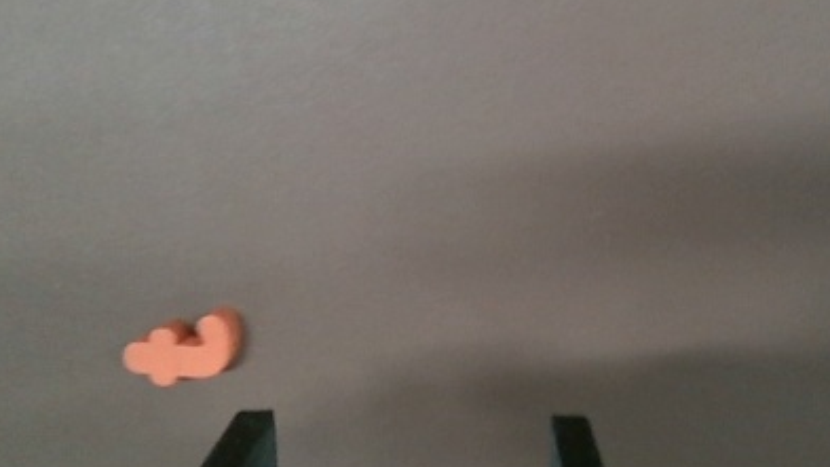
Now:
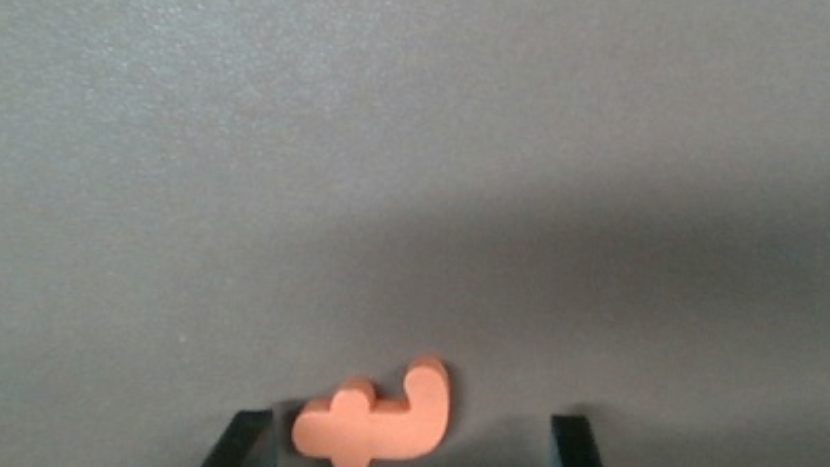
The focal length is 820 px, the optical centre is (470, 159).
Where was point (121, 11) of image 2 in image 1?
[10, 52]
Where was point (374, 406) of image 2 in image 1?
[181, 341]
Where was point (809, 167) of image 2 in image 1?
[499, 185]
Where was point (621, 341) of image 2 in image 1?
[359, 304]
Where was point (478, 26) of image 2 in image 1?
[258, 71]
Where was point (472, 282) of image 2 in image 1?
[253, 256]
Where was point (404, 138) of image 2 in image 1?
[206, 151]
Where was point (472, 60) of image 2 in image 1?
[254, 96]
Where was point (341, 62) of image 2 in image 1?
[162, 94]
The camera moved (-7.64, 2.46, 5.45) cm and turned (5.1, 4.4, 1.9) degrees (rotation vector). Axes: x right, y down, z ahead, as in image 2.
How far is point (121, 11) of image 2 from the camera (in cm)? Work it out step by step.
In image 1: (10, 52)
Lens distortion: small
With the camera's turn undone = (10, 52) rotated by (-5.1, -4.4, -1.9) degrees = (-75, 139)
Shift in x = -75 - 121 = -196 px
Pixels from centre = -75 - 470 = -545 px
Depth = (focal length · move right - pixels from centre · move ahead) / shift = (820 · (-7.64) - (-545) · 5.45) / (-196) = (-6264.8 - (-2970.25)) / (-196) = -3294.55 / (-196) = 16.8 cm
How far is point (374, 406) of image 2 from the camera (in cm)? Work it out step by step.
In image 1: (181, 341)
Lens distortion: small
With the camera's turn undone = (181, 341) rotated by (-5.1, -4.4, -1.9) degrees = (108, 438)
Shift in x = 108 - 374 = -266 px
Pixels from centre = 108 - 470 = -362 px
Depth = (focal length · move right - pixels from centre · move ahead) / shift = (820 · (-7.64) - (-362) · 5.45) / (-266) = (-6264.8 - (-1972.9)) / (-266) = -4291.9 / (-266) = 16.1 cm
